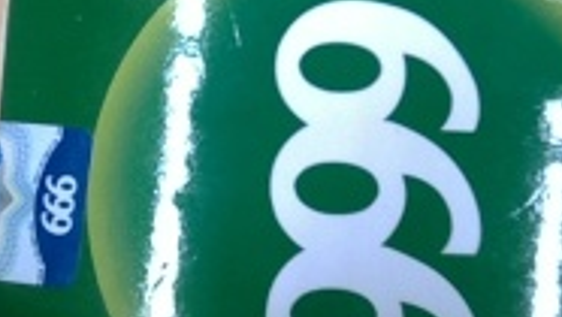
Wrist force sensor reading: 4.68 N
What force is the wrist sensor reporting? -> 4.68 N
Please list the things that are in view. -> A shiny green package, large white numerals and a small blue and white label are in view.
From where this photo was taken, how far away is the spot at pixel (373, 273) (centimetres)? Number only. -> 7.0
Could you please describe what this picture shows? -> The picture is a close-up of a glossy green package bearing large white numerals turned on their side, with a small blue and white label at the left.
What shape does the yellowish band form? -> The yellowish band forms a curved arc.
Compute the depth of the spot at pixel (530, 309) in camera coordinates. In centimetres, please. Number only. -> 7.0
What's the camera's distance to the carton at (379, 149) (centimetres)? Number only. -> 7.1
